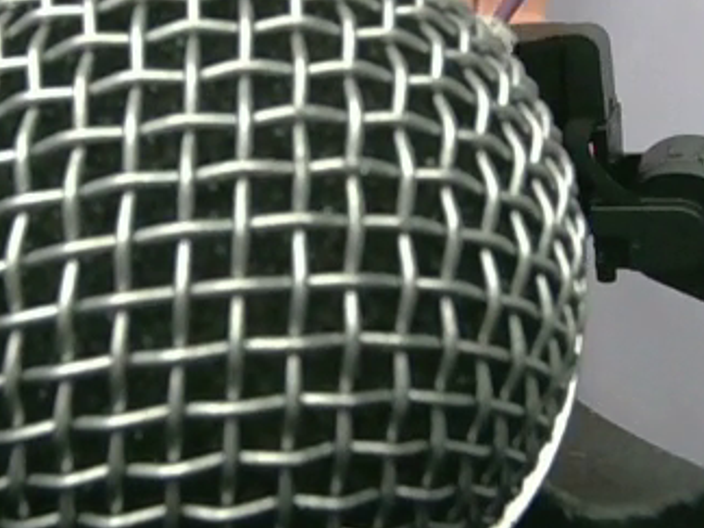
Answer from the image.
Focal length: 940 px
Question: What is the depth value of pixel <652, 424>? Answer in inches.
Answer: 33.7

Question: What is the depth value of pixel <544, 366>? Answer in inches.
Answer: 2.8

Question: What is the depth value of pixel <633, 368>? Answer in inches.
Answer: 33.1

Question: What is the depth value of pixel <74, 14>? Answer in inches.
Answer: 2.5

Question: What is the depth value of pixel <644, 44>? Answer in inches.
Answer: 28.7

Question: What is the depth value of pixel <168, 107>? Answer in inches.
Answer: 2.4

Question: From this vantage point, how far off is pixel <507, 383>? Answer in inches.
Answer: 2.7

